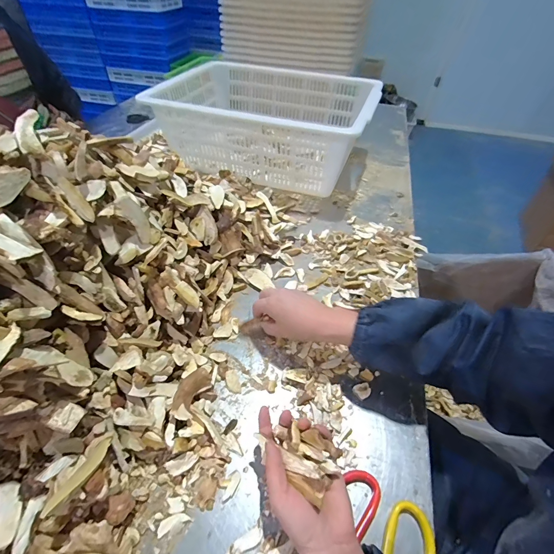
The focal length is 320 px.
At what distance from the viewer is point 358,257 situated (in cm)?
64.2

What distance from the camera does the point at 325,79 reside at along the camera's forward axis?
3.131 ft

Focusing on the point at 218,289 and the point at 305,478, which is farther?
the point at 218,289

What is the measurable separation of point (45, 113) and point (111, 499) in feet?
3.897

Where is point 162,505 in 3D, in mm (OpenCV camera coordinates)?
(-127, 252, 353)

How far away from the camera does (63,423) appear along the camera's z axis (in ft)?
0.979

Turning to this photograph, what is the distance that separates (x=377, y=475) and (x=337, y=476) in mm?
70

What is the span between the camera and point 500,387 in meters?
0.321

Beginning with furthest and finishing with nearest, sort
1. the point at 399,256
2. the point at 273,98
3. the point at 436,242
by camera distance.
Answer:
the point at 436,242, the point at 273,98, the point at 399,256

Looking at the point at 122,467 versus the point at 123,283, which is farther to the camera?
the point at 123,283

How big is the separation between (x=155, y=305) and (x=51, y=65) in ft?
3.636

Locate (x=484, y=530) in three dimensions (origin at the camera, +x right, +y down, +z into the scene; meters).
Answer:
(0.242, 0.296, 0.373)

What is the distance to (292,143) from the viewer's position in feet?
2.341

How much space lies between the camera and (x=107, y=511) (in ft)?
1.076

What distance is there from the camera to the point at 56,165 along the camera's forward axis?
357mm

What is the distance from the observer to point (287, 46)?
3.297ft

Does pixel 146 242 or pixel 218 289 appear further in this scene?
pixel 218 289

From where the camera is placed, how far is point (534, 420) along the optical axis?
0.298m

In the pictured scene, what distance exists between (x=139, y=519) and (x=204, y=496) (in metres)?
0.069

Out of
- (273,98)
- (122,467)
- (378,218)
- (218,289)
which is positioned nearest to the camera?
(122,467)

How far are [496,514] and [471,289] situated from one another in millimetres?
563

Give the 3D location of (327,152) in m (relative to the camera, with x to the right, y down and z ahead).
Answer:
(0.111, -0.274, 0.702)

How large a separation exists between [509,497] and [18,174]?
67.9 centimetres
